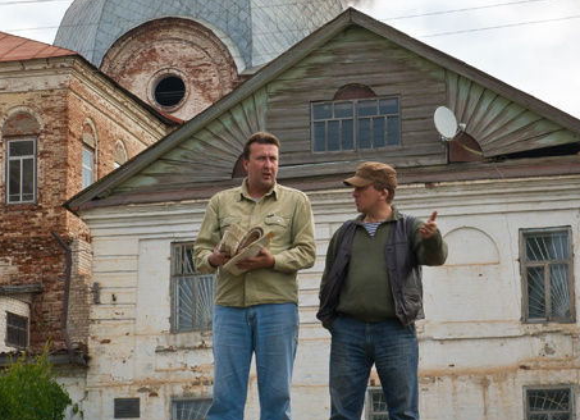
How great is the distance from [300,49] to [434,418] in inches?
234

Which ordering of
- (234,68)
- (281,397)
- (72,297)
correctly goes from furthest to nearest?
(234,68) → (72,297) → (281,397)

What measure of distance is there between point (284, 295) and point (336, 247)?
1.99ft

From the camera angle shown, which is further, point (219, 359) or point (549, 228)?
point (549, 228)

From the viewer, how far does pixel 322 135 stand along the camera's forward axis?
2068 cm

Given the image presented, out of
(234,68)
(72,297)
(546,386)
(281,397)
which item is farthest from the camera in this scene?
(234,68)

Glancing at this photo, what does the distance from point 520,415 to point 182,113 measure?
1852cm

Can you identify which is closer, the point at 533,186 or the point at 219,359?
the point at 219,359

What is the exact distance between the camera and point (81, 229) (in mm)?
29172

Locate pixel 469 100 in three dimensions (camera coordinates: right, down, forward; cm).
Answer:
(262, -160, 2002)

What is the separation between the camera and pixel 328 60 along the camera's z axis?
20853 millimetres

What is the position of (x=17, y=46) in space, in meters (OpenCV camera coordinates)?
(-6.12, -3.66, 30.55)

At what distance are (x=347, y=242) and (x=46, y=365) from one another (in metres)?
10.7

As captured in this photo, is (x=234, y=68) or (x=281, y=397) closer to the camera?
(x=281, y=397)

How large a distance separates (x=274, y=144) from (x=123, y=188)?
12.4 m

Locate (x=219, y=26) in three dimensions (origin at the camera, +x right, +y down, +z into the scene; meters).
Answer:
(-1.83, -4.78, 35.45)

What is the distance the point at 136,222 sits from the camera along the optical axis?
66.7 feet

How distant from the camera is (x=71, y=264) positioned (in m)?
26.9

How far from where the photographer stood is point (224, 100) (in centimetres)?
2064

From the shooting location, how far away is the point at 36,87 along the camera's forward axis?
96.0 feet

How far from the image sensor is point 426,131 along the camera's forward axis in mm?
20036

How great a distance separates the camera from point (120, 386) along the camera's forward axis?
1981 cm

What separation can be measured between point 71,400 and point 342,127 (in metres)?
5.67
